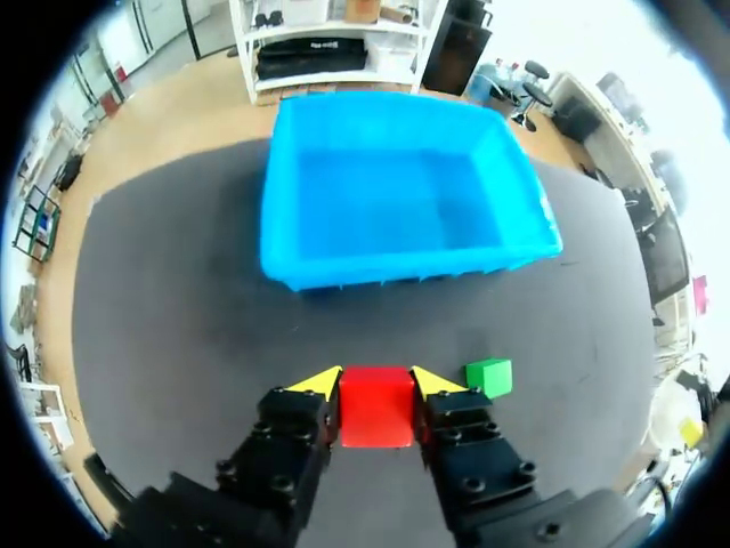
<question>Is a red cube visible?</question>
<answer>Yes.</answer>
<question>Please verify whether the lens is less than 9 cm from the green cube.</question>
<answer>No.</answer>
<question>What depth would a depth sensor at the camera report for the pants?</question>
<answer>This photo doesn't show any pants.</answer>
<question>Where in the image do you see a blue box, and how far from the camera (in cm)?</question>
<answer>(388,266), 13.5 cm</answer>
